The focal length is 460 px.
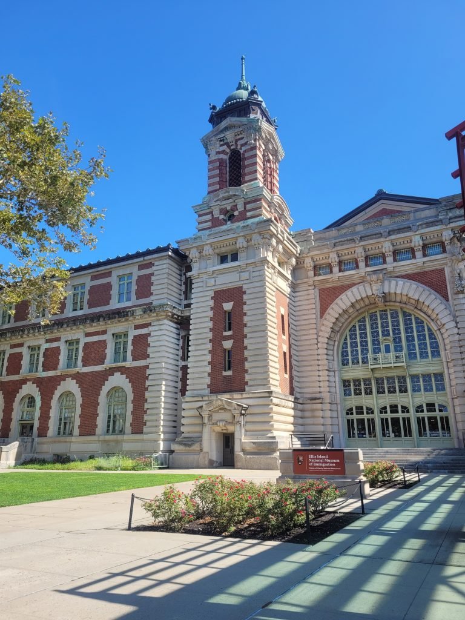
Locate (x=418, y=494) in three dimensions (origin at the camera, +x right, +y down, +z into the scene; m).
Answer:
(5.80, 5.78, 14.30)

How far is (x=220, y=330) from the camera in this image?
3091 centimetres

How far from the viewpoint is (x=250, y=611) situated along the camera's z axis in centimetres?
510

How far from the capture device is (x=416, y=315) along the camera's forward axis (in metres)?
31.2

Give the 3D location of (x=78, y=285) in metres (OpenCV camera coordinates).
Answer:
(-13.28, -2.11, 39.41)

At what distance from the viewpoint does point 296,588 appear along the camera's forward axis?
19.1 ft

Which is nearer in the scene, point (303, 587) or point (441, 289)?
point (303, 587)

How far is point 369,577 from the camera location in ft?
20.3

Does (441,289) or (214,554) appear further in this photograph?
(441,289)

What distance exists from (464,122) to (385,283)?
80.1 feet

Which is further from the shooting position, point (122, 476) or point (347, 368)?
point (347, 368)

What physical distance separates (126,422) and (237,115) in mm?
25982

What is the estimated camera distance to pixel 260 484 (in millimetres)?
12000

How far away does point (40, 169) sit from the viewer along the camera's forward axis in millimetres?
18750

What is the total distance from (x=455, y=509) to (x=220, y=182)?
2952 centimetres

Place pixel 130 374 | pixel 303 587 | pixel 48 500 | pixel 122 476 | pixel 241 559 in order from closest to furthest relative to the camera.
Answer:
pixel 303 587
pixel 241 559
pixel 48 500
pixel 122 476
pixel 130 374

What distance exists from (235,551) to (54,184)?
17076 mm

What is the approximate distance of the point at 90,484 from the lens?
18969mm

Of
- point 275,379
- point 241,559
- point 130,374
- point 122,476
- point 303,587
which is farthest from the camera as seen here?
point 130,374

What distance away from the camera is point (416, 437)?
29750mm

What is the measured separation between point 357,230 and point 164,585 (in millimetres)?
31444

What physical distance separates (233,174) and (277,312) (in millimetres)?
12657

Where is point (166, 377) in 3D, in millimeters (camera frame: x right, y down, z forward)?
(-4718, 4804, 32531)
